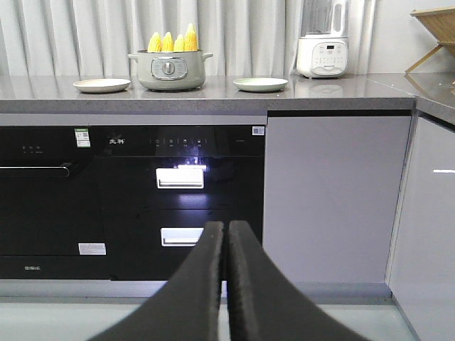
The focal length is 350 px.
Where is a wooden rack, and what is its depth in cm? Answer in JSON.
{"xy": [436, 22], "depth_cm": 145.2}
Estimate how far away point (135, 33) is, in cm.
166.2
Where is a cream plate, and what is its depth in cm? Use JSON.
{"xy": [102, 86], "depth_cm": 126.4}
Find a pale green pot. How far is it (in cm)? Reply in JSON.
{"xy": [169, 69], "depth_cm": 126.1}
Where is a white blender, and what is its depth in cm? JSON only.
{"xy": [321, 46], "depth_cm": 146.3}
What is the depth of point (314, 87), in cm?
133.0
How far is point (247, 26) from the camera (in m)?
1.639
